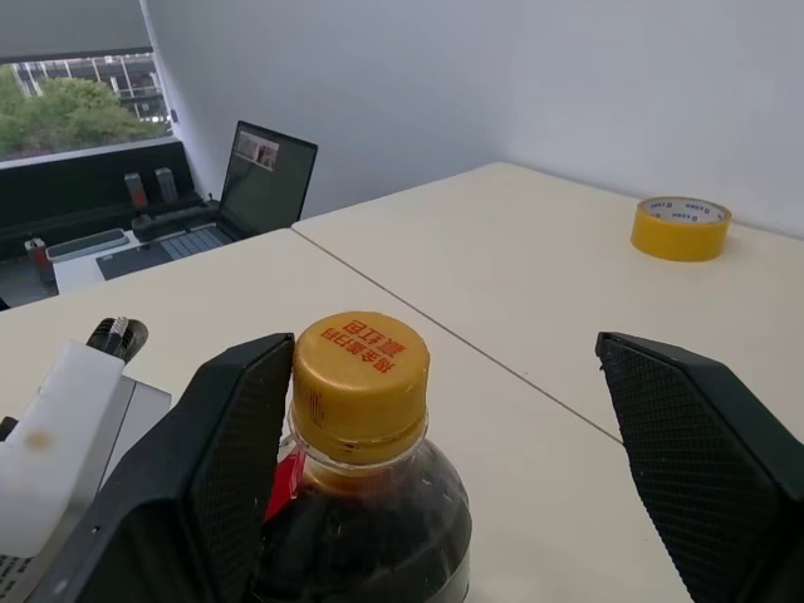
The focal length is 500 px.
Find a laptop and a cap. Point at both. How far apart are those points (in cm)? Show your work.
Laptop: pixel (258, 175), depth ≈ 91.4 cm
Cap: pixel (361, 368), depth ≈ 9.6 cm
Gap across the image ≈ 35.3 cm
Depth gap = 91.4 − 9.6 = 81.8 cm
Straight-line distance = √(gap across the image² + depth gap²) = √(35.3² + 81.8²) = 89.1 cm
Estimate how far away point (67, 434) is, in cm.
9.2
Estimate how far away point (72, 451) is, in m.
0.09
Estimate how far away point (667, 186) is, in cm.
61.4
